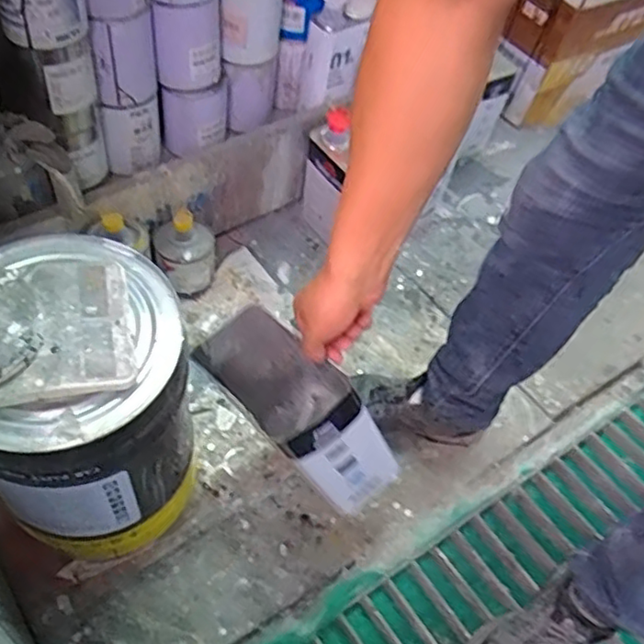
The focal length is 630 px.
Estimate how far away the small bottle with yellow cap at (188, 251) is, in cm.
119.0
